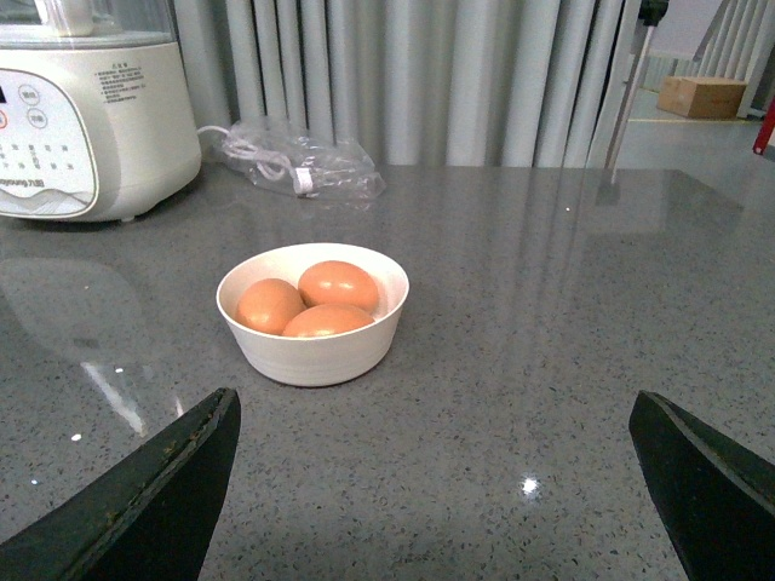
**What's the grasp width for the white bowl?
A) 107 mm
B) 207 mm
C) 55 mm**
A) 107 mm

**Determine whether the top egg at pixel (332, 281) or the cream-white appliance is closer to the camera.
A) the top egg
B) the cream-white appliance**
A) the top egg

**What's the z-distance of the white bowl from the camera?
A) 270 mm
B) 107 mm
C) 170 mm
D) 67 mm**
A) 270 mm

